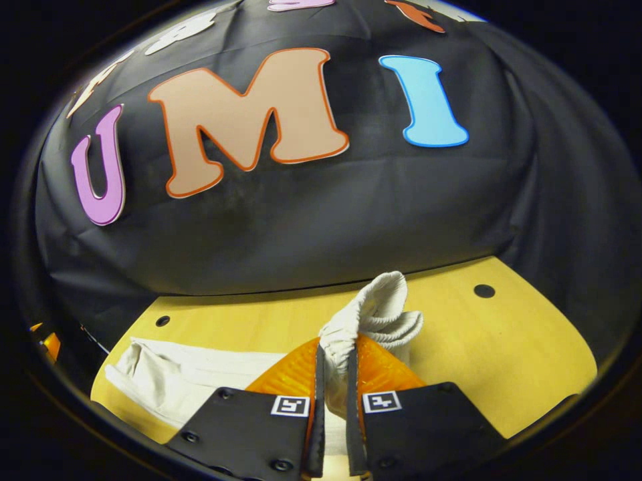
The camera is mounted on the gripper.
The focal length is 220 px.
Estimate the real-world distance between the surface at (x=263, y=135) and the trousers at (x=196, y=377).
Answer: Around 520 mm
How far away from the viewer does the trousers at (x=196, y=377) sit?
Answer: Around 260 mm
The surface at (x=250, y=95) — depth?
Answer: Around 306 mm
How much distance separates the camera from the surface at (x=291, y=252)?
Answer: Around 439 mm
Depth estimate for the surface at (x=459, y=348), please.
Answer: Around 265 mm
